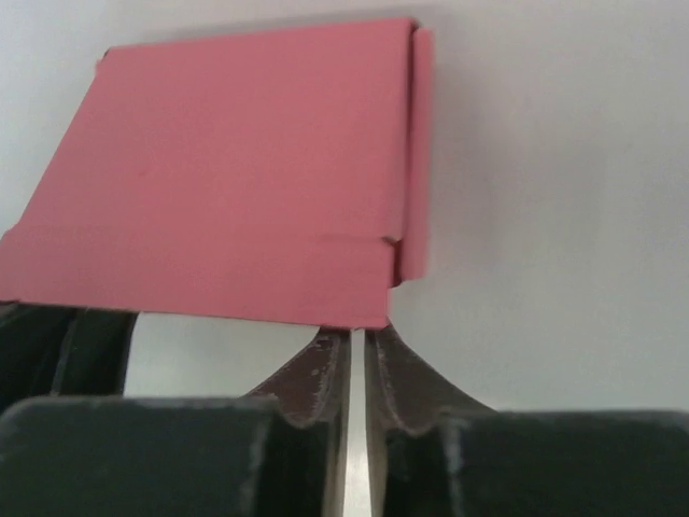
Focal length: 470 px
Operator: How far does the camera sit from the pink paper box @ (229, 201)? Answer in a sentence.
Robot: Along the camera's viewing axis, the pink paper box is 0.139 metres out.
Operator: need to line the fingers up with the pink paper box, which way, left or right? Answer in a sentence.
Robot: In this image, the pink paper box sits on the gripper's left.
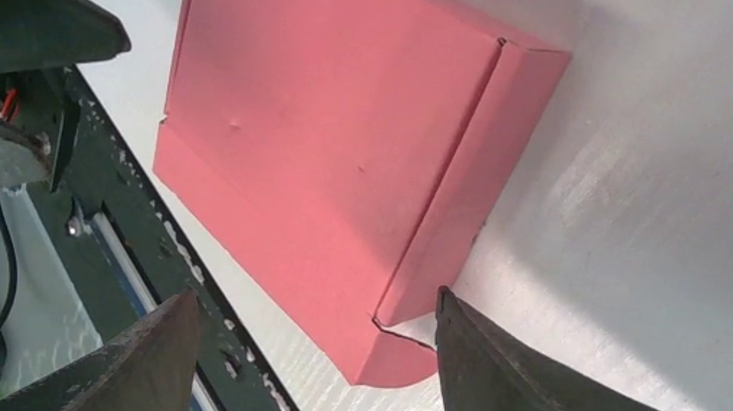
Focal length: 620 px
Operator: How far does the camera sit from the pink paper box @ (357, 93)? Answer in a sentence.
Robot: Along the camera's viewing axis, the pink paper box is 0.164 metres out.
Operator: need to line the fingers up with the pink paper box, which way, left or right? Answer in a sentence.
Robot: In this image, the pink paper box sits on the gripper's right.
